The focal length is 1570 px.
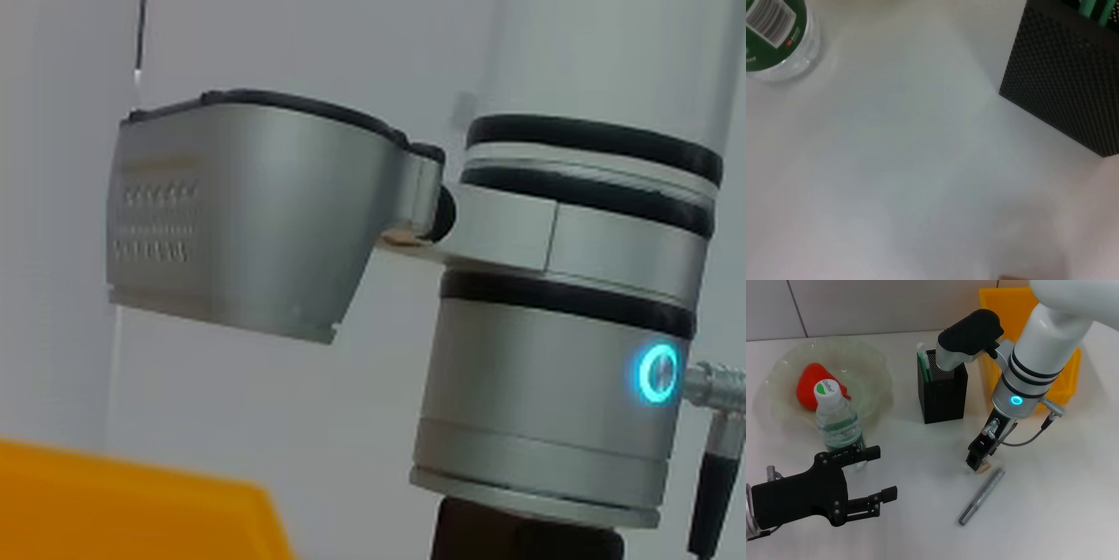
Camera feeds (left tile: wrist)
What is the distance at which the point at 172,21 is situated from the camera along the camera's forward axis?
0.900m

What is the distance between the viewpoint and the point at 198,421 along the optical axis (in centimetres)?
90.0

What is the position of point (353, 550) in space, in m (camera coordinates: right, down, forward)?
(-0.011, 0.152, 0.876)

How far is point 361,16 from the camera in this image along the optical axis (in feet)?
2.847

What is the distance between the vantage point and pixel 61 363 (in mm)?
859

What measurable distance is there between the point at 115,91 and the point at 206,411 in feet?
0.608

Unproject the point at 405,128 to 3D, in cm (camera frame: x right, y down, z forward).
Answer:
(1.8, -8.2, 86.2)

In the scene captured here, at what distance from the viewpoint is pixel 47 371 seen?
2.770 ft

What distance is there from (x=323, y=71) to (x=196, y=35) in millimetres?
78

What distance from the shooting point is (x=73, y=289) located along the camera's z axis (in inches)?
34.01

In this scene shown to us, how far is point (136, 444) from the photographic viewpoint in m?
0.911

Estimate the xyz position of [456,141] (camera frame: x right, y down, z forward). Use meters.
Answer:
(0.045, -0.075, 0.854)

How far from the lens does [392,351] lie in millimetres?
866

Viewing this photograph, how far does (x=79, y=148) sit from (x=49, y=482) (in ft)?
1.112

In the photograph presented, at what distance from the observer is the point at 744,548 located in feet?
2.690
